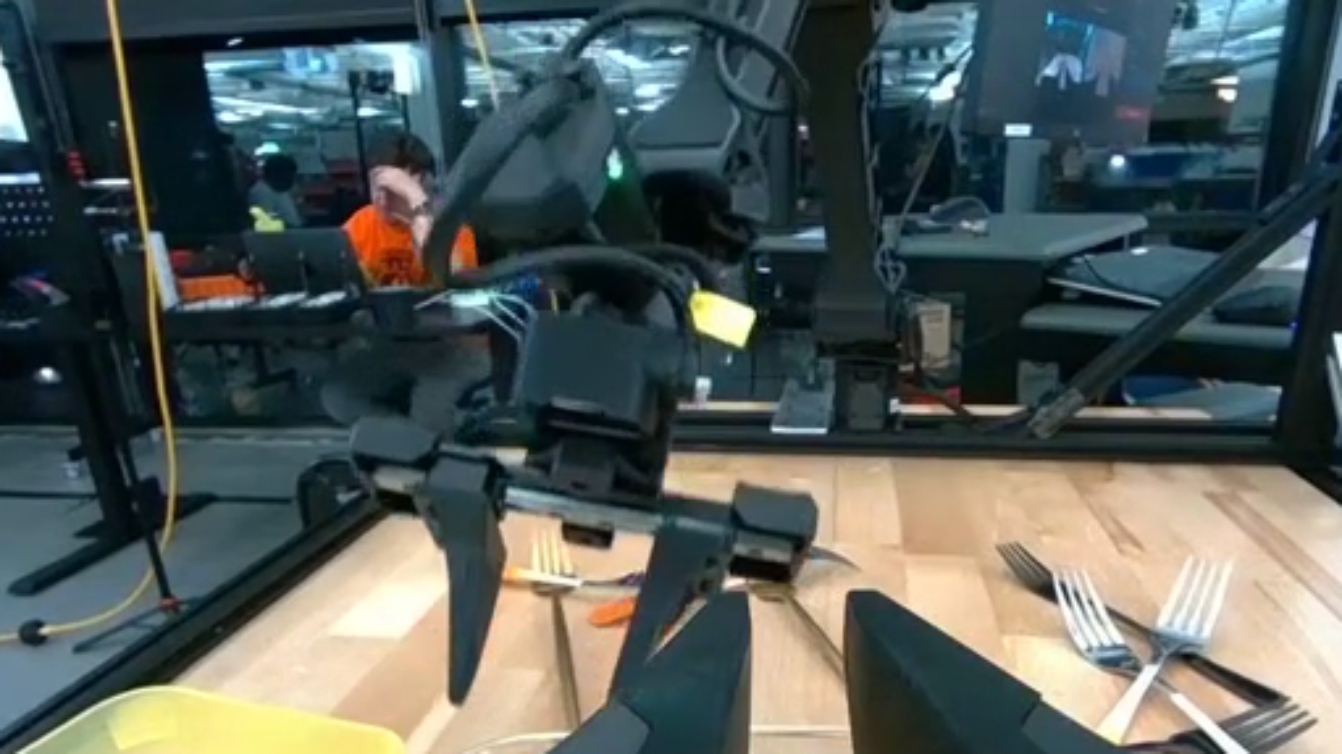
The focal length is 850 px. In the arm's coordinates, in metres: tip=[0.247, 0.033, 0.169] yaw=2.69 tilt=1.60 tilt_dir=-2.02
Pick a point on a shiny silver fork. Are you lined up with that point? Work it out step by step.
Shiny silver fork: pixel (1188, 616)
Spot straight below the gripper: below the picture
Offset right in the picture ≈ 0.249 m
Offset up in the picture ≈ 0.321 m
Picture right, in the arm's axes = (cos(yaw), sin(yaw)) = (cos(2.69), sin(2.69)) = (-0.900, 0.436)
Picture up, in the arm's axes = (-sin(yaw), cos(yaw)) = (-0.436, -0.900)
Move = offset right * picture right + offset up * picture up = 0.249 * (-0.900, 0.436) + 0.321 * (-0.436, -0.900) = (-0.364, -0.180) m
New position = tip + move = (0.247, 0.033) + (-0.364, -0.180) = (-0.117, -0.147) m
Distance to move = sqrt((-0.364)^2 + (-0.180)^2) = 0.406 m
Lined up (within 0.02 m)? 0.406 >= 0.02, so no
